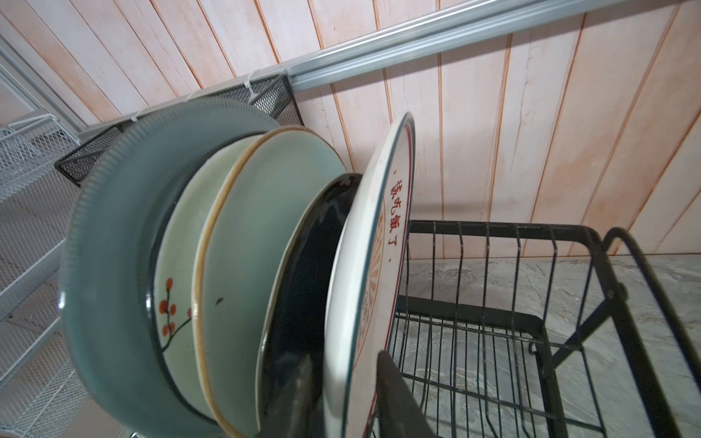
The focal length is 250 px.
The white plate @ (363, 285) lies roughly 3.7 centimetres from the fingertips.
